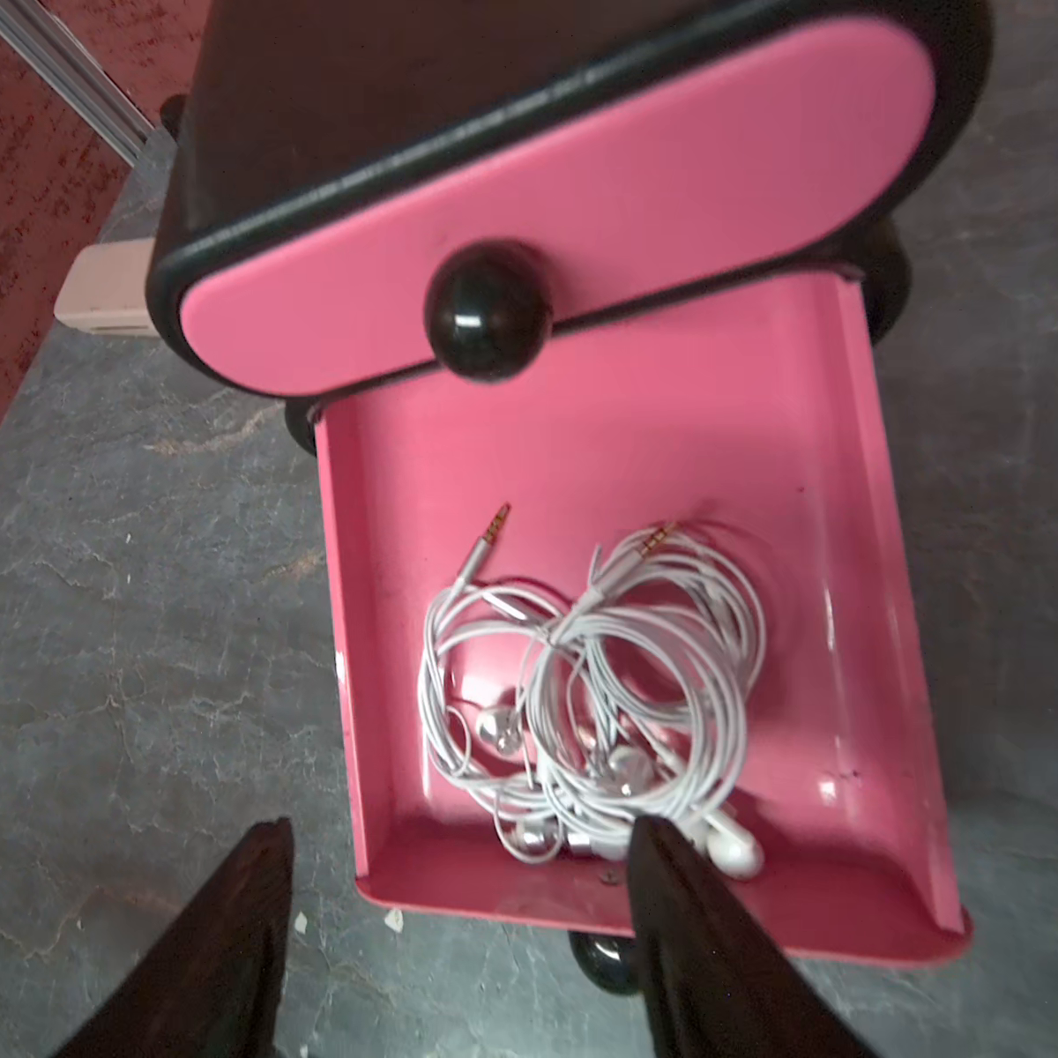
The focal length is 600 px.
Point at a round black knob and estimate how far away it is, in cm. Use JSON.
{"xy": [488, 299], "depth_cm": 13.0}
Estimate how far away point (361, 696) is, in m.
0.212
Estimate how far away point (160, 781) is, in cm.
32.9
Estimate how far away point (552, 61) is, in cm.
11.2
